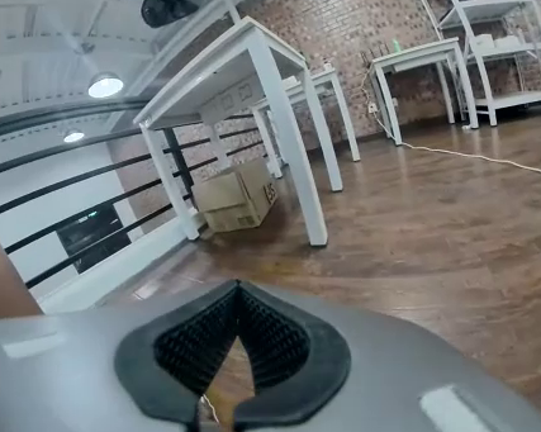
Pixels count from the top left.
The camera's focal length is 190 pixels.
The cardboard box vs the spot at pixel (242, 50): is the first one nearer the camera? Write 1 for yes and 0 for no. 0
